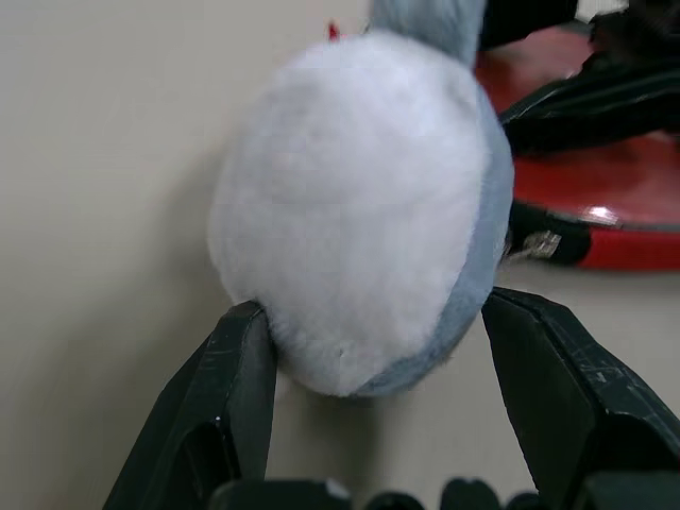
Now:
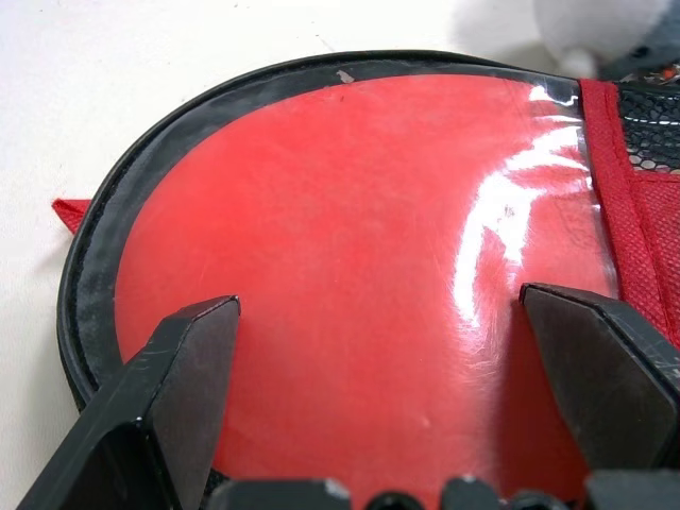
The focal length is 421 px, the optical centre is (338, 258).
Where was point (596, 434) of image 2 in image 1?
on the gripper
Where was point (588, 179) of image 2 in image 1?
out of view
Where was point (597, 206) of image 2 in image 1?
out of view
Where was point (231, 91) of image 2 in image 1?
out of view
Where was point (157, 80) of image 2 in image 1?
out of view
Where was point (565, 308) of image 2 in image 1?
on the gripper
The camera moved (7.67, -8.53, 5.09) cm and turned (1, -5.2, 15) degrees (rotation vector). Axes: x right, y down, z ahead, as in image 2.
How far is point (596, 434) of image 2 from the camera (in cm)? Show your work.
Same point in image 1: it moves with the camera, so can't triangulate
Depth ≈ 7.4 cm
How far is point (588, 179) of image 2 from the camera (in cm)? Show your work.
Same point in image 1: out of view, so can't triangulate
Depth ≈ 12.3 cm
